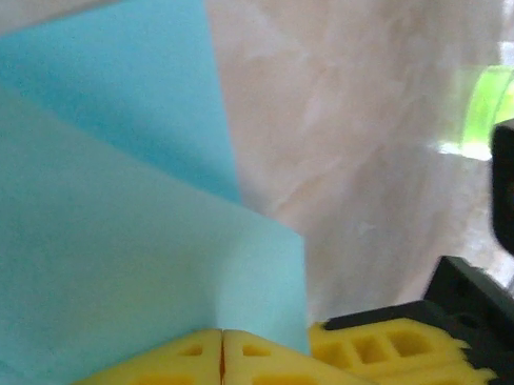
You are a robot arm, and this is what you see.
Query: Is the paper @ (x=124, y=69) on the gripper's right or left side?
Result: Left.
